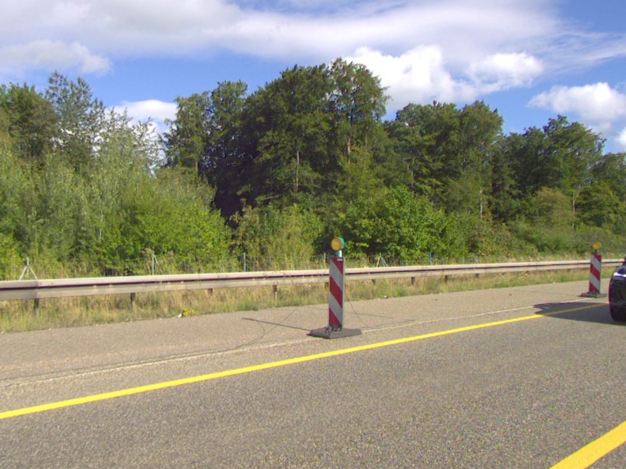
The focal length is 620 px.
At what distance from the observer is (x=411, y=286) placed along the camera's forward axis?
1801cm

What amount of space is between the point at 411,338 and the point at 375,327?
3.64 ft

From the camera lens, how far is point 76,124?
53.0 m

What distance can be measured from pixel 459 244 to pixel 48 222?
68.7ft

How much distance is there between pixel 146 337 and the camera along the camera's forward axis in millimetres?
8744

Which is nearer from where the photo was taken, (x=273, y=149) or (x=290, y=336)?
(x=290, y=336)

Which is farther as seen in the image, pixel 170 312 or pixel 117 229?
pixel 117 229

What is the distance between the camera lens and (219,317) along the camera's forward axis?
11.3m

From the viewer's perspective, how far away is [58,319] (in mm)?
9675

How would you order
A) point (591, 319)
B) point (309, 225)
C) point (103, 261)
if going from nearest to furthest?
point (591, 319), point (103, 261), point (309, 225)

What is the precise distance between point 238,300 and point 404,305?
366cm

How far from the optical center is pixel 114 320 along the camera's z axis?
10406 millimetres

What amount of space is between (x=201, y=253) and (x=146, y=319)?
1108cm

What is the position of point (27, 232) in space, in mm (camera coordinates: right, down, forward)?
(-11840, -74, 24428)

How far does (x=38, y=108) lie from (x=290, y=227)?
1162 inches

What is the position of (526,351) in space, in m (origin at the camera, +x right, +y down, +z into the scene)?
(2.78, 1.49, 8.97)

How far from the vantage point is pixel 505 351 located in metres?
8.97

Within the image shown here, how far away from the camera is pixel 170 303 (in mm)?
12246

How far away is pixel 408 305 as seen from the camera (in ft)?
46.9

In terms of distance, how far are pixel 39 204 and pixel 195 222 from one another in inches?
278

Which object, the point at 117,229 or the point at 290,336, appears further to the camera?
the point at 117,229

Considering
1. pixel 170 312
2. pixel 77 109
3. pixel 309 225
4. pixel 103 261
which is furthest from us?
pixel 77 109

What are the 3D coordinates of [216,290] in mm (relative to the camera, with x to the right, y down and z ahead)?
(-2052, 1136, 13182)
